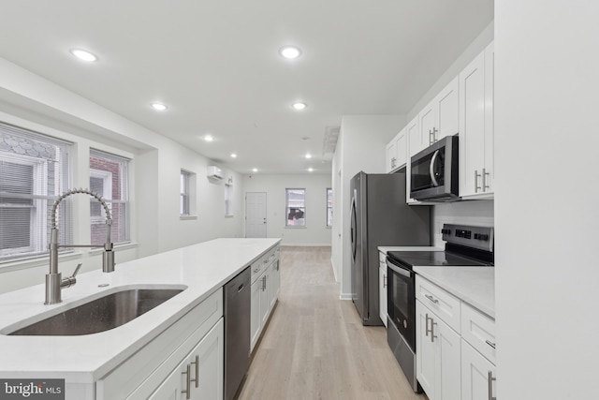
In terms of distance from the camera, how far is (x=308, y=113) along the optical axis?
13.8 ft

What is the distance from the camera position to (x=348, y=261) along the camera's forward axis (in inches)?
167

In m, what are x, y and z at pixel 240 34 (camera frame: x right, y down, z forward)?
(-0.46, -1.29, 2.29)

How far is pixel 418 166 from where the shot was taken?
103 inches

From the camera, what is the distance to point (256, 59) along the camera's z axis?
8.78ft

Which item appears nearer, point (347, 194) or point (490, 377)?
point (490, 377)

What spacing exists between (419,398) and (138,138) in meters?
4.91

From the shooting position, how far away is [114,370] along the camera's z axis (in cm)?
79

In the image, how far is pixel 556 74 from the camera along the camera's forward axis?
633mm

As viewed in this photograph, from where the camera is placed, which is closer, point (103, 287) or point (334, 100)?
point (103, 287)

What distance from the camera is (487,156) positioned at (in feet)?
5.43

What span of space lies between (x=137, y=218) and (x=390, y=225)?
4.38m

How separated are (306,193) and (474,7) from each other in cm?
910

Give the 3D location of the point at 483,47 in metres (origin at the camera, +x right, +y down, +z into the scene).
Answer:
(1.41, -1.17, 2.26)

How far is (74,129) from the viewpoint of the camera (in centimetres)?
385

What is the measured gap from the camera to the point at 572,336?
587 millimetres

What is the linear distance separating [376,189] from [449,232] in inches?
36.1

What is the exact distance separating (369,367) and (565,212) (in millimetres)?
2222

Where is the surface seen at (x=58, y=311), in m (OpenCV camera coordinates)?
(-0.97, 0.45, 1.19)

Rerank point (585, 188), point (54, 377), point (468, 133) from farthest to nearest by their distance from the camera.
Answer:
1. point (468, 133)
2. point (54, 377)
3. point (585, 188)

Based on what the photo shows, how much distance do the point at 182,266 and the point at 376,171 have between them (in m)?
2.99

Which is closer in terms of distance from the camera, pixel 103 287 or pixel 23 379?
pixel 23 379

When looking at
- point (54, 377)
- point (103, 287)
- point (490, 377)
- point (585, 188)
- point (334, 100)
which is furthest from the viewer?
point (334, 100)
